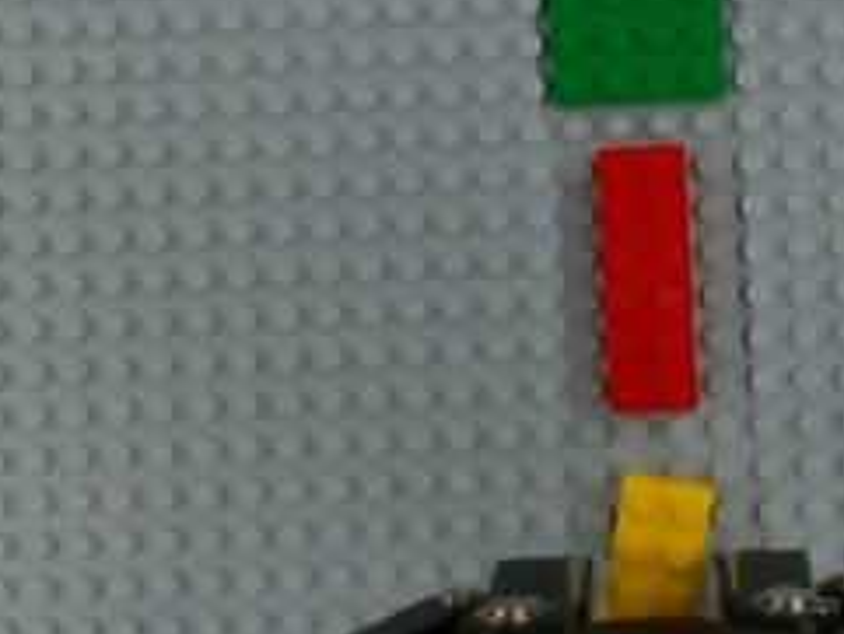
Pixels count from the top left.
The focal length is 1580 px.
The true length of the red block at pixel (642, 169), not its pixel size, is 5 centimetres.
